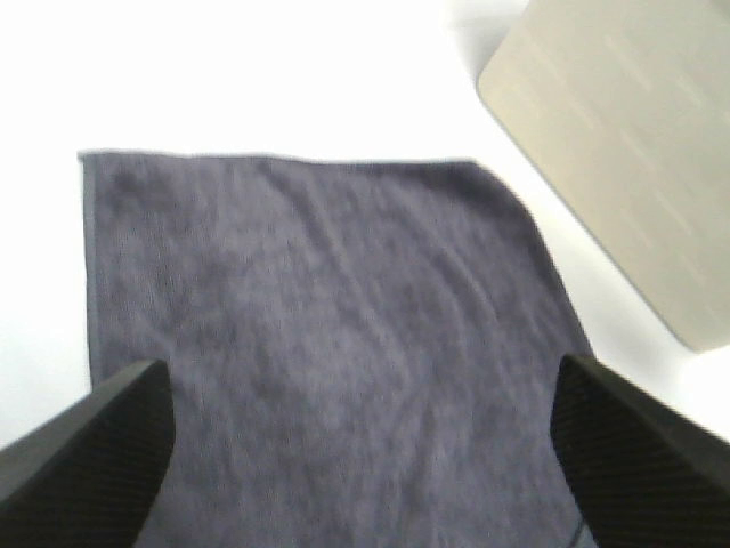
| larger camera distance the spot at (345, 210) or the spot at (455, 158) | The spot at (455, 158) |
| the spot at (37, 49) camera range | 35 cm |
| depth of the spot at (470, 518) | 31 cm |
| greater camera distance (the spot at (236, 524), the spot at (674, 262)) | The spot at (674, 262) |
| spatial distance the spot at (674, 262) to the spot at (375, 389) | 28 cm |
